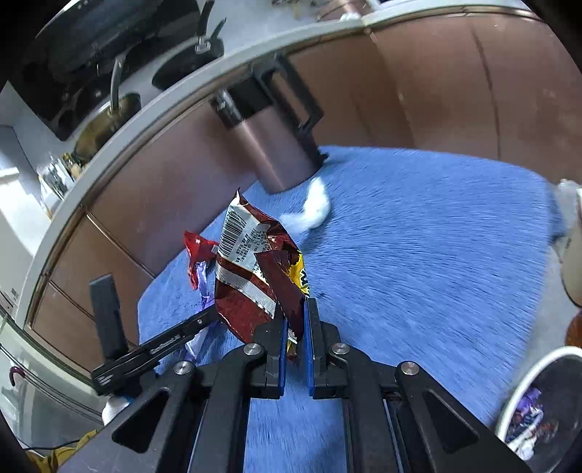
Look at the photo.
Distance from camera to the point at (214, 279) minus distance to the white tissue at (313, 211): what is it? In cm, please.
6 cm
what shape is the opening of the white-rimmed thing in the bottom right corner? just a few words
round, like a circle
How far away does the point at (337, 366) sit from the point where this was shot? In cm, please.
7 cm
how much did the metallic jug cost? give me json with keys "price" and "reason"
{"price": null, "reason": "can't tell, the photo doesn't show what it cost"}
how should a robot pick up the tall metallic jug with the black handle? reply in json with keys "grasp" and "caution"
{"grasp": "close the gripper around the black handle and lift it slowly", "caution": "keep it upright in case there's liquid inside"}
